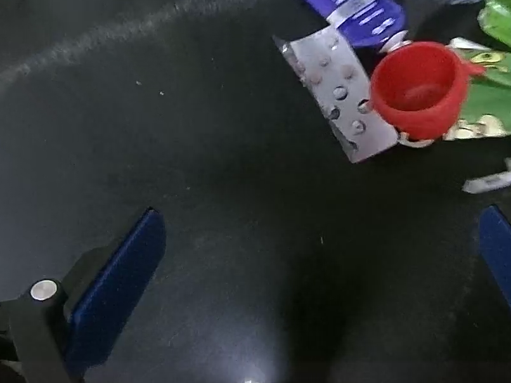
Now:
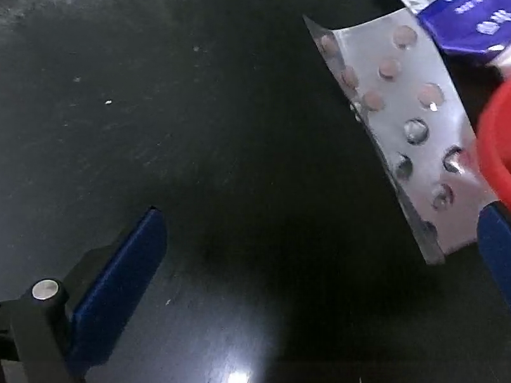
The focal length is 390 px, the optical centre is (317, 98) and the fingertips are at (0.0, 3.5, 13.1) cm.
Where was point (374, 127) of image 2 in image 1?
[316, 93]
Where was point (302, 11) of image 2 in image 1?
[271, 32]
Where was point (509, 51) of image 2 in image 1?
[391, 42]
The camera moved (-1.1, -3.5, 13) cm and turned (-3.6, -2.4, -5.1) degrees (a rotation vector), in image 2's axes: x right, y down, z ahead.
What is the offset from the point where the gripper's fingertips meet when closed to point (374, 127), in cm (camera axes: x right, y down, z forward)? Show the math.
Same point in image 1: (316, 93)
Lens distortion: small
Corrected for the turn = (316, 93) rotated by (3.6, 2.4, 5.1) degrees = (334, 69)
Shift in y = 69 − 127 = -58 px
Pixels from centre = 69 − 98 = -29 px
Depth = (focal length × move down − pixels from centre × move ahead) ÷ shift = (390 × (-3.5) − (-29) × 13) ÷ (-58) = (-1365 − (-377)) ÷ (-58) = -988 ÷ (-58) = 17.0 cm
Right of the camera = (x − centre x) × depth ÷ focal length = (374 − 317) × 17.0 ÷ 390 = 2.5 cm
Down from the camera = (y − centre y) × depth ÷ focal length = (127 − 98) × 17.0 ÷ 390 = 1.3 cm
Offset = (right, down, depth) − fingertips = (2.5, 1.3, 17.0) − (0.0, 3.5, 13.1) = (2.5, -2.2, 3.9) cm
If I closed now, would that point be between the fingertips? no
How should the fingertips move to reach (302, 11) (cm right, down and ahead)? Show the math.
Same point in image 1: (271, 32)
Lens distortion: small
Corrected for the turn = (271, 32) rotated by (3.6, 2.4, 5.1) degrees = (294, 4)
Shift in x = 294 − 302 = -8 px, too small to triangulate
Depth ≈ 18.5 cm
Right of the camera = (x − centre x) × depth ÷ focal length = (302 − 317) × 18.5 ÷ 390 = -0.7 cm
Down from the camera = (y − centre y) × depth ÷ focal length = (11 − 98) × 18.5 ÷ 390 = -4.1 cm
Offset = (right, down, depth) − fingertips = (-0.7, -4.1, 18.5) − (0.0, 3.5, 13.1) = (-0.7, -7.6, 5.4) cm
If I closed now, would that point be between the fingertips? no
